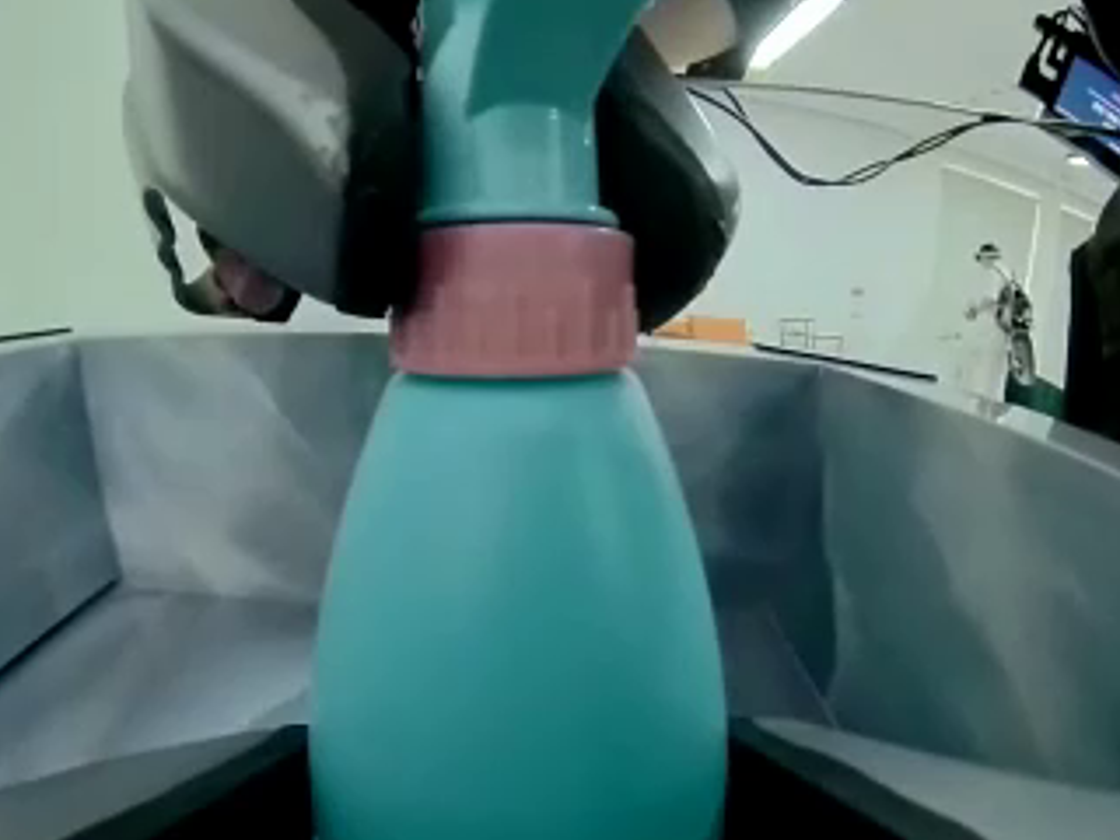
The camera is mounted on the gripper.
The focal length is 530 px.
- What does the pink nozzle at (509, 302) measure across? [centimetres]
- 1.3 centimetres
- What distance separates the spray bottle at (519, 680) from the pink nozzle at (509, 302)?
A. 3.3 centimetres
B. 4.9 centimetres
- A
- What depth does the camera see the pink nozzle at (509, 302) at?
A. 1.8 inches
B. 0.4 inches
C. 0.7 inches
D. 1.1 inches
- A
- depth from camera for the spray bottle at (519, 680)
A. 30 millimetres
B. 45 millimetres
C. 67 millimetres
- B
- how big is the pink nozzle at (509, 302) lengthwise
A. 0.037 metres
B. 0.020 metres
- B
